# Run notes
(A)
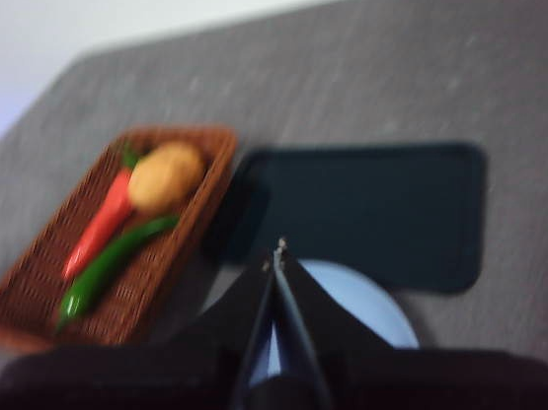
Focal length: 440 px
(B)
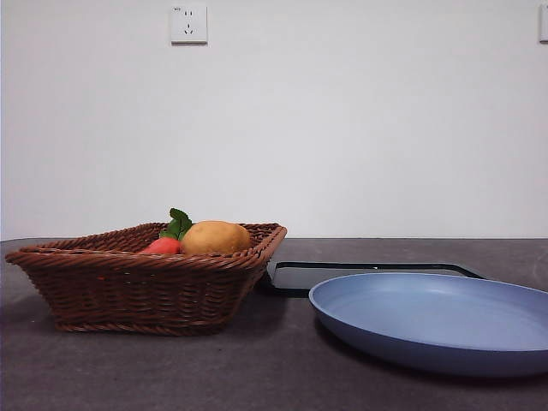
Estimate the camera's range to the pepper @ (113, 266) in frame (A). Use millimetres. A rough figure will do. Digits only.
471
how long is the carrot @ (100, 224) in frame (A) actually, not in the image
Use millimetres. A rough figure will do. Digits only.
111
